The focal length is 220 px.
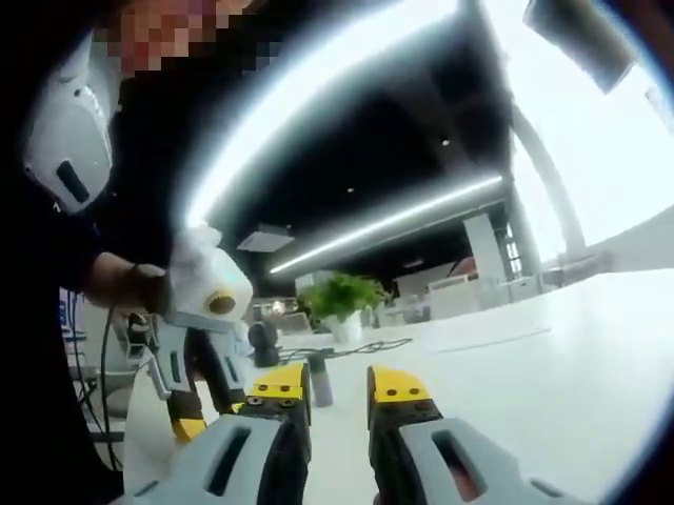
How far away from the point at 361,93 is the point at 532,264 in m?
4.221

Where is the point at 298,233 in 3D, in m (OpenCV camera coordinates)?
(-0.941, -0.505, 4.132)

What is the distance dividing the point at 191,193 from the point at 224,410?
10.289 ft

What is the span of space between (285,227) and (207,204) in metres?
1.538

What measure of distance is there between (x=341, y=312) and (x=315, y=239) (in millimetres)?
3684

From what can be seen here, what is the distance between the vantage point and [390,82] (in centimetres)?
156.0

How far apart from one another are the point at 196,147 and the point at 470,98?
9.915 ft

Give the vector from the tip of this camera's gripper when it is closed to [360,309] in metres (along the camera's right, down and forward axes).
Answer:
(0.041, 0.160, 0.811)

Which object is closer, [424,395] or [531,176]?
[424,395]

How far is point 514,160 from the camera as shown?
2.646 meters

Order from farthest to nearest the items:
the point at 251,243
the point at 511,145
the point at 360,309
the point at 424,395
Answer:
1. the point at 251,243
2. the point at 511,145
3. the point at 360,309
4. the point at 424,395

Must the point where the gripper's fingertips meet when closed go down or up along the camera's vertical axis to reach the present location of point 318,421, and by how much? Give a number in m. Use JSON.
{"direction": "down", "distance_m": 0.139}

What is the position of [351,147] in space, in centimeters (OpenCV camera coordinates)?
(3.3, -131.0, 237.8)

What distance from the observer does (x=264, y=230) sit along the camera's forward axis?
145.46 inches

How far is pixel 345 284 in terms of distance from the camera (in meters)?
0.926

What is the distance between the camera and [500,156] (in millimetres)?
2640

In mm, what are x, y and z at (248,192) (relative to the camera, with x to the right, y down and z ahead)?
(-1374, -929, 2739)

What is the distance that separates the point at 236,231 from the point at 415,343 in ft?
12.518

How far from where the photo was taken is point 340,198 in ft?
10.891

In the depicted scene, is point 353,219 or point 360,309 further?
point 353,219

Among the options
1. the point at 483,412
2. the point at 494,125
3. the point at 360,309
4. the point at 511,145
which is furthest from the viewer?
the point at 511,145

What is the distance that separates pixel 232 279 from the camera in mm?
165

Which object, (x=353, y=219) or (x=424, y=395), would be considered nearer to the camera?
(x=424, y=395)

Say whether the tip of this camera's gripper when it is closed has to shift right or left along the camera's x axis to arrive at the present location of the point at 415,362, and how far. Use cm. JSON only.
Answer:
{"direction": "right", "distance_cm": 12.5}

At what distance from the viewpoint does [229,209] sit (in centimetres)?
299.3

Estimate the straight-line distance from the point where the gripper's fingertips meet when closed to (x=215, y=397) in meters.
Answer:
0.146

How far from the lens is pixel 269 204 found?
10.197ft
